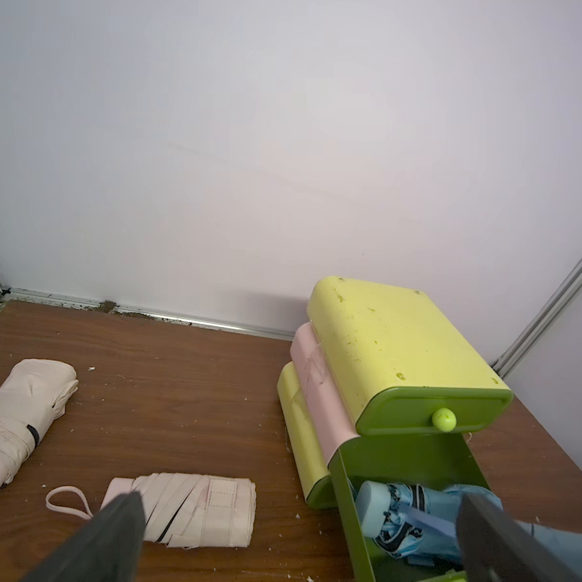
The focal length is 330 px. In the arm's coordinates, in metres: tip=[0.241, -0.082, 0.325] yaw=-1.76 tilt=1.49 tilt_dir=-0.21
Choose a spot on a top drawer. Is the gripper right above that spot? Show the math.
Top drawer: at (430, 408)
Where the gripper would land: below the picture
Error right in the picture ≈ 0.185 m
Error up in the picture ≈ 0.186 m
Picture right, in the arm's axes = (cos(yaw), sin(yaw)) = (cos(-1.76), sin(-1.76)) = (-0.188, -0.982)
Picture up, in the arm's axes = (-sin(yaw), cos(yaw)) = (0.982, -0.188)
Move = error right × picture right + error up × picture up = 0.185 × (-0.188, -0.982) + 0.186 × (0.982, -0.188) = (0.148, -0.217) m
Target = tip + move = (0.241, -0.082) + (0.148, -0.217) = (0.389, -0.299) m
Length of the move = √(0.148² + (-0.217)²) = 0.263 m
Lined up (within 0.02 m)? 0.263 ≥ 0.02, so no
